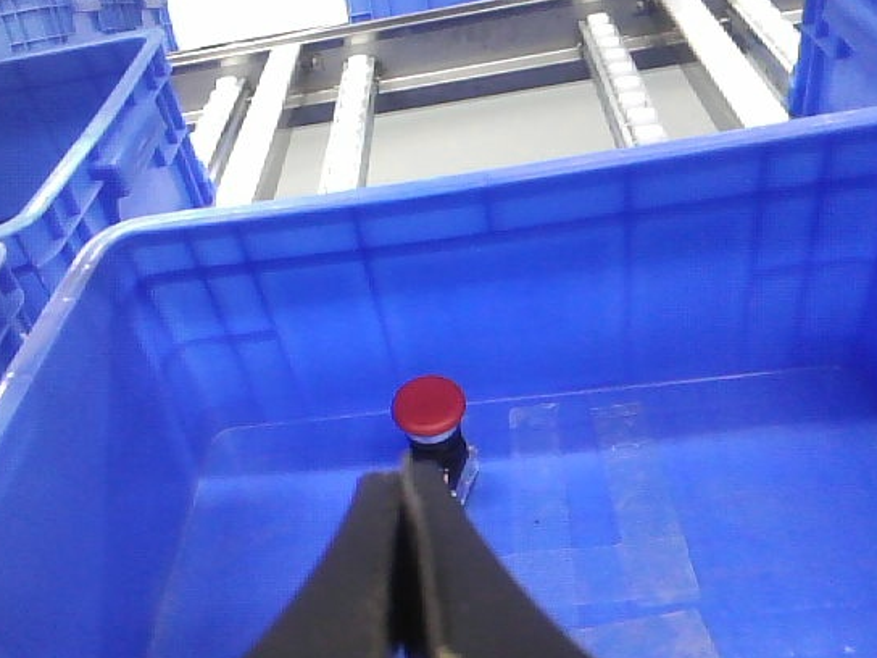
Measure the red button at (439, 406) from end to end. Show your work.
Actual size: about 3.8 cm
Edge pixels: (392, 406), (465, 406)
Size in pixels = 465 - 392 = 73 px
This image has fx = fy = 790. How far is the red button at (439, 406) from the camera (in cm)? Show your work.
Distance from the camera = focal length * actual size / size in pixels = 790 * 3.8 / 73 = 41.1 cm
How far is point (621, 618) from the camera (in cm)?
38.8
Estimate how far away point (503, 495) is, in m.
0.451
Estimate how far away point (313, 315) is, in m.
0.459
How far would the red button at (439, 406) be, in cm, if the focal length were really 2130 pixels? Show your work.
Distance from the camera = focal length * actual size / size in pixels = 2130 * 3.8 / 73 = 110.9 cm
